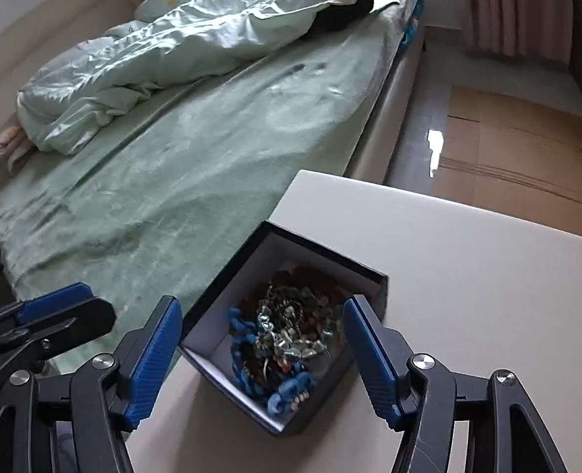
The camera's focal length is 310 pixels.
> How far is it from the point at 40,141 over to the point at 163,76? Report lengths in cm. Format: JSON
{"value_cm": 59.4}
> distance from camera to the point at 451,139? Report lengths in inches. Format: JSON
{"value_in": 34.3}
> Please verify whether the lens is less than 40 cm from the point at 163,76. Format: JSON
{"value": false}
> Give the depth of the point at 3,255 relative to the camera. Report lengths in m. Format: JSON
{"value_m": 0.488}
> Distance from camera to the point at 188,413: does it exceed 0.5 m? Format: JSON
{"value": false}
